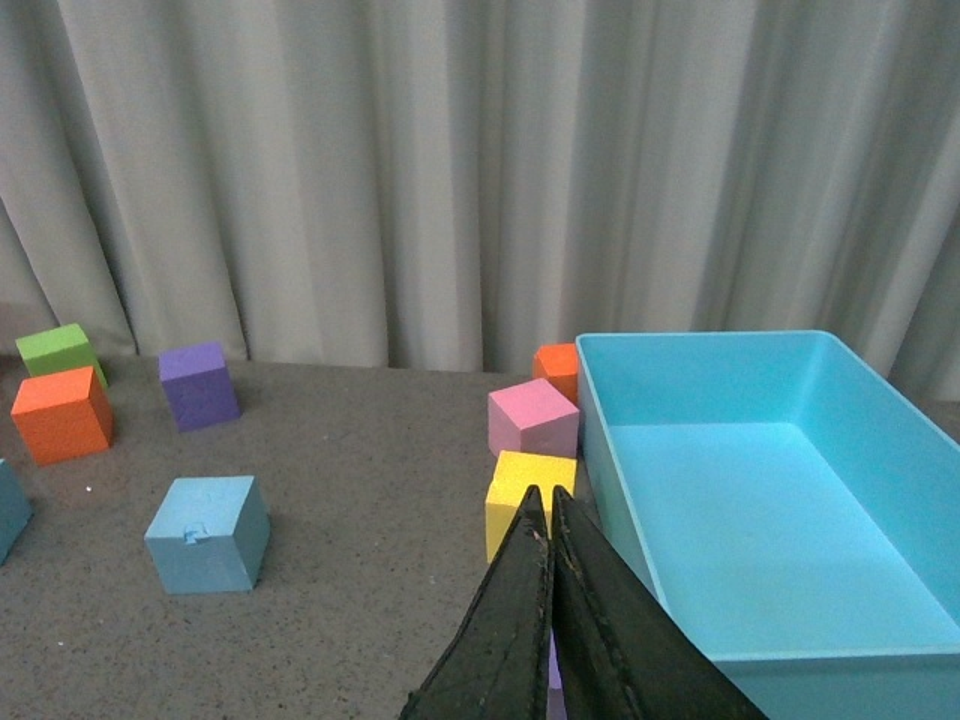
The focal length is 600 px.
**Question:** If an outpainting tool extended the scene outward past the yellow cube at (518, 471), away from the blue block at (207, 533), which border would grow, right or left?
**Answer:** Right.

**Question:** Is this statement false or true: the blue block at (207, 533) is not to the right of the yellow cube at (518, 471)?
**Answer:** True.

